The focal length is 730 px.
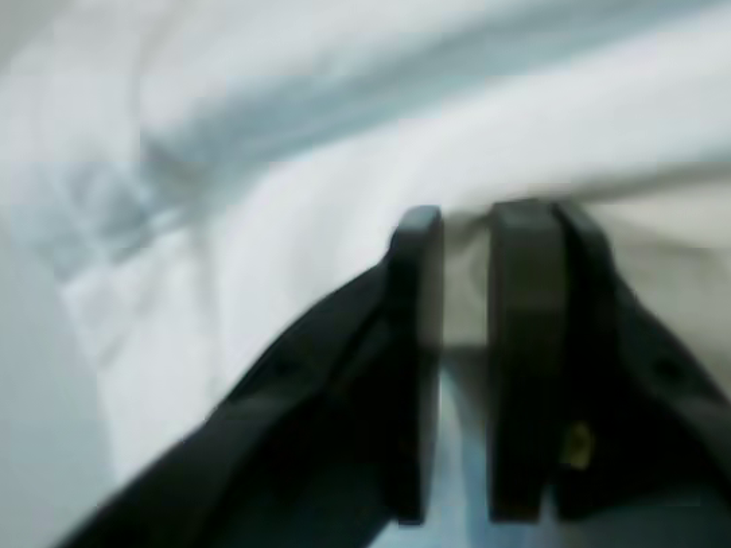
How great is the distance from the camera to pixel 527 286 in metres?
0.092

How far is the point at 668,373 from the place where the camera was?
82 mm

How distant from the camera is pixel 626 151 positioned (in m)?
0.116

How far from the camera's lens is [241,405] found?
0.083 m

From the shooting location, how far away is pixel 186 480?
0.236 ft

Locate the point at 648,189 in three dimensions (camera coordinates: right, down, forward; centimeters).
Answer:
(4.7, -1.4, 11.7)

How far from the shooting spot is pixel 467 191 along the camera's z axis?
12.7 centimetres

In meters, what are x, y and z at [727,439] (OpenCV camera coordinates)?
(0.037, 0.017, 0.069)

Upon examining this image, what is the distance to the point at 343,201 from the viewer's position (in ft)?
0.458

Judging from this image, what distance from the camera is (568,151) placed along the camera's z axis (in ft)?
0.392

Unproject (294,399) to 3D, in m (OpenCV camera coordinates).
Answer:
(-0.007, 0.014, 0.083)

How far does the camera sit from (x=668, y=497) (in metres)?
0.075
